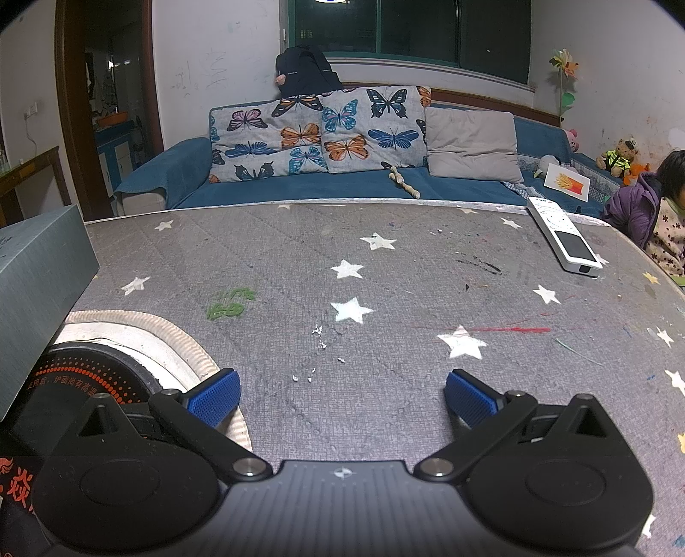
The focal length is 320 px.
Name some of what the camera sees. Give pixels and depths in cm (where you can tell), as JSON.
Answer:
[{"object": "grey-green box", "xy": [38, 274]}, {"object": "round black induction cooktop", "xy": [86, 377], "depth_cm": 15.4}, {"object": "blue sofa", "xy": [342, 184], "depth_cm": 131.9}, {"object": "child", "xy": [659, 214]}, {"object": "white remote control", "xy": [562, 233], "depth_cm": 27.6}]

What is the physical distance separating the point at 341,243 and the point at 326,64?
1731 millimetres

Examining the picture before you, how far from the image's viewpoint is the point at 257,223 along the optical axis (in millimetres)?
303

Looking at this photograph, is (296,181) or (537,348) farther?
(296,181)

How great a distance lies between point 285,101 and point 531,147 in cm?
150.3

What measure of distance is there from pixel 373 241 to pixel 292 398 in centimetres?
16.6

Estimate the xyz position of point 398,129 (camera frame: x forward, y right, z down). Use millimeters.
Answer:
(1485, 296, -850)

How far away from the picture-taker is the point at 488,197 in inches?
50.21

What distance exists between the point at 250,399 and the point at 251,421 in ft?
0.041

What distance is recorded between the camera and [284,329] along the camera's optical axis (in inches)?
7.43

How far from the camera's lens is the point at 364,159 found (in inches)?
58.71

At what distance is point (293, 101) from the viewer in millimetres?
1390

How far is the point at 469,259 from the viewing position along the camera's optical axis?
252 millimetres

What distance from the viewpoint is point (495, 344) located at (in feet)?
0.582

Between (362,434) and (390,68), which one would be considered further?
(390,68)

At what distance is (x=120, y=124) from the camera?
2335 mm

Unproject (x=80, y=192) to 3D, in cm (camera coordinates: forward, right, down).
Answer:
(172.6, -197.7, -76.9)
